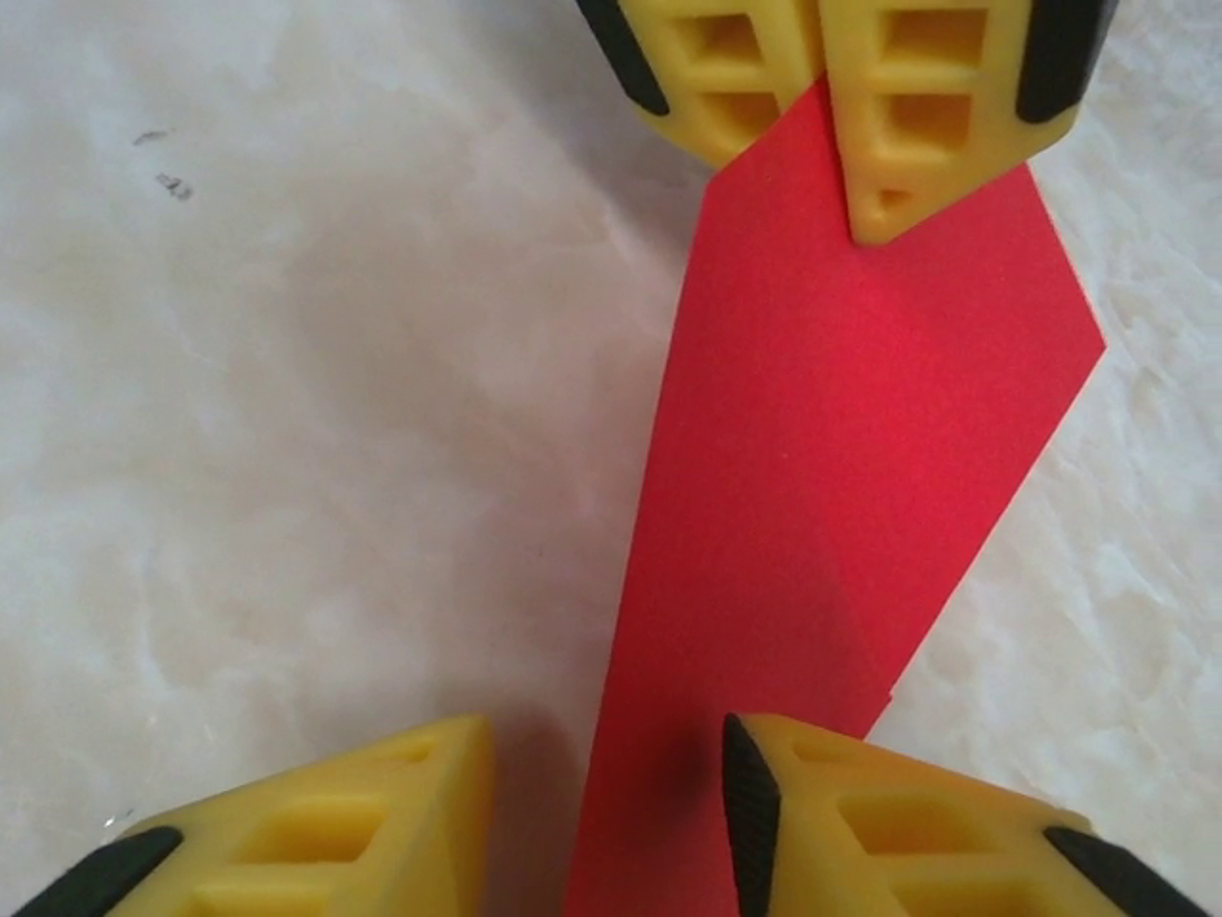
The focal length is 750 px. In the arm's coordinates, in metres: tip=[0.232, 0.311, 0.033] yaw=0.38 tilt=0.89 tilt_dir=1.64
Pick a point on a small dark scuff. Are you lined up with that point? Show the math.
Small dark scuff: at (176, 186)
Going straight down, the gripper lands at: (605, 751)
Error right in the image: about -0.068 m
Error up in the image: about 0.086 m
Image right, in the arm's axes = (cos(yaw), sin(yaw)) = (cos(0.38), sin(0.38)) = (0.929, 0.371)
Image up, in the arm's axes = (-sin(yaw), cos(yaw)) = (-0.371, 0.929)
Move = error right * image right + error up * image up = -0.068 * (0.929, 0.371) + 0.086 * (-0.371, 0.929) = (-0.095, 0.055) m
Target = tip + move = (0.232, 0.311) + (-0.095, 0.055) = (0.137, 0.366) m
Length of the move = sqrt((-0.095)^2 + 0.055^2) = 0.110 m
Lined up (within 0.02 m)? 0.110 >= 0.02, so no
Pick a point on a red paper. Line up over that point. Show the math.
Red paper: at (863, 400)
Going straight down, the gripper lands at: (605, 751)
Error right in the image: about 0.040 m
Error up in the image: about 0.052 m
Image right, in the arm's axes = (cos(yaw), sin(yaw)) = (cos(0.38), sin(0.38)) = (0.929, 0.371)
Image up, in the arm's axes = (-sin(yaw), cos(yaw)) = (-0.371, 0.929)
Move = error right * image right + error up * image up = 0.040 * (0.929, 0.371) + 0.052 * (-0.371, 0.929) = (0.018, 0.063) m
Target = tip + move = (0.232, 0.311) + (0.018, 0.063) = (0.250, 0.374) m
Length of the move = sqrt(0.018^2 + 0.063^2) = 0.066 m
Lined up before moving (within 0.02 m)? 0.066 >= 0.02, so no
